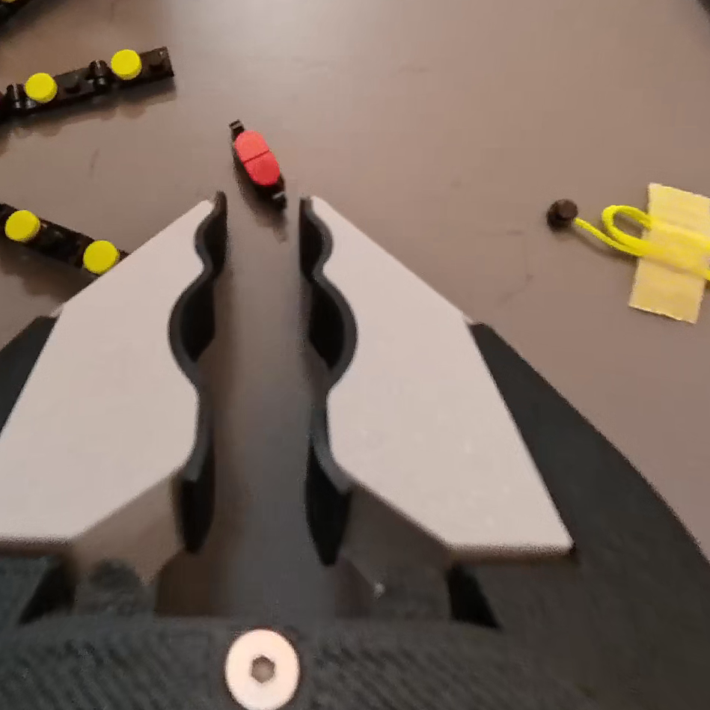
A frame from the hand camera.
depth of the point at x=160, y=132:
15.3 cm
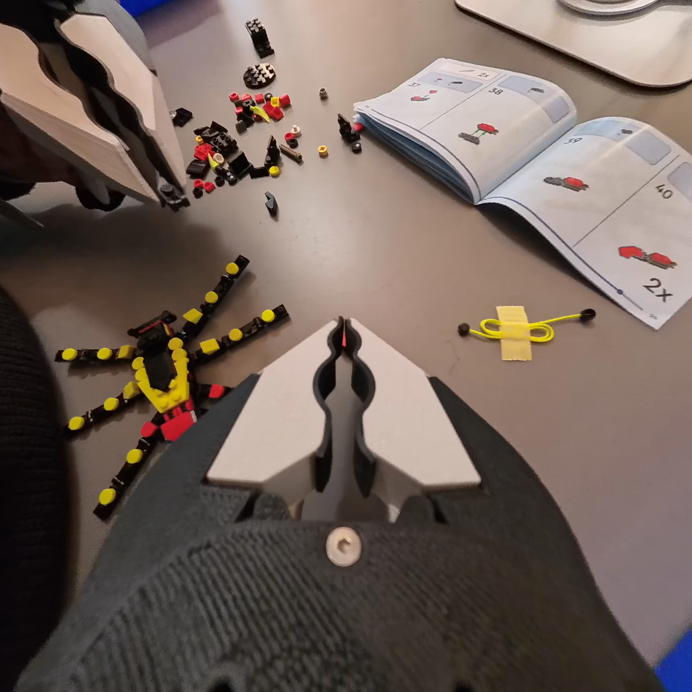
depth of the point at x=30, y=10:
13.6 cm
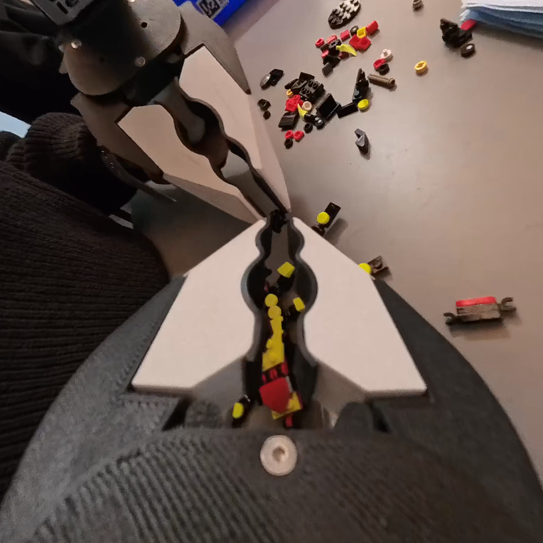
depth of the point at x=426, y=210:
16.6 cm
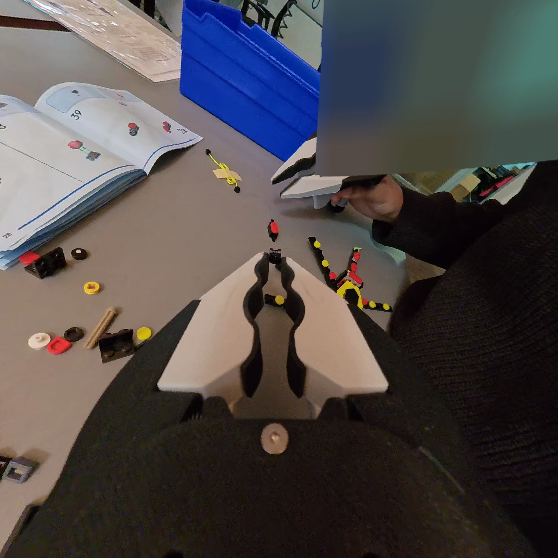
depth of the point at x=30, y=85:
22.1 cm
